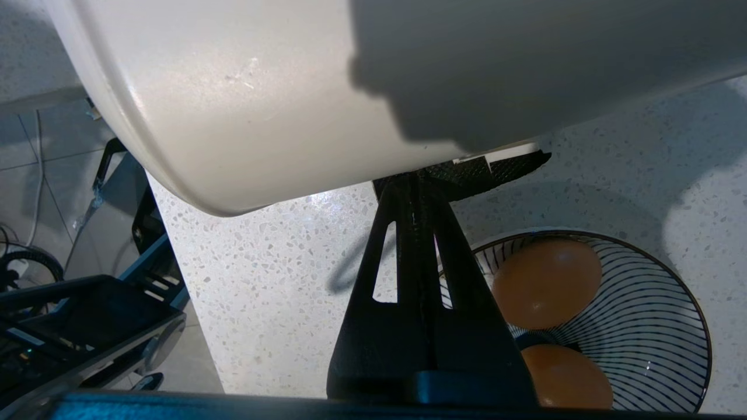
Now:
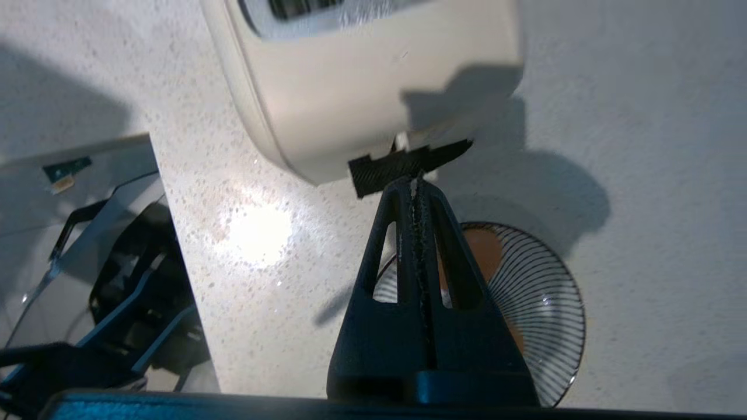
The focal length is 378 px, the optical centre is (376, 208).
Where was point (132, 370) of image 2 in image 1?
[171, 306]
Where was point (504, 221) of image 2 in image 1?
[605, 222]
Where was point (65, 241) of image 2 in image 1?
[105, 172]
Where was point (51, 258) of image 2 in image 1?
[94, 187]
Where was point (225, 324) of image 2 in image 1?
[228, 324]
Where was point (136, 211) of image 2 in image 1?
hidden
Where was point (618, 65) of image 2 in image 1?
out of view
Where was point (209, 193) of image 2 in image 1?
hidden
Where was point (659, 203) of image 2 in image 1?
out of view
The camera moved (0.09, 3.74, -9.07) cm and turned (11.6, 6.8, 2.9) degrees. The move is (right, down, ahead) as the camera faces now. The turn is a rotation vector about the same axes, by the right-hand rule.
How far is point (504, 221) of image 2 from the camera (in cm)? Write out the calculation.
Same point in image 1: (605, 222)
Lens distortion: small
With the camera's turn undone = (605, 222) rotated by (-11.6, -6.8, -2.9) degrees = (554, 287)
Shift in y = 287 - 221 = 66 px
Pixels from centre = 287 - 208 = 79 px
Depth = (focal length · move down - pixels from centre · move ahead) / shift = (378 · 3.74 - 79 · (-9.07)) / 66 = (1413.72 - (-716.53)) / 66 = 2130.25 / 66 = 32.3 cm
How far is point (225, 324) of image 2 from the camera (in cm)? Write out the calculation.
Same point in image 1: (228, 324)
Lens distortion: small
With the camera's turn undone = (228, 324) rotated by (-11.6, -6.8, -2.9) degrees = (165, 435)
Shift in y = 435 - 324 = 111 px
Pixels from centre = 435 - 208 = 227 px
Depth = (focal length · move down - pixels from centre · move ahead) / shift = (378 · 3.74 - 227 · (-9.07)) / 111 = (1413.72 - (-2058.89)) / 111 = 3472.61 / 111 = 31.3 cm
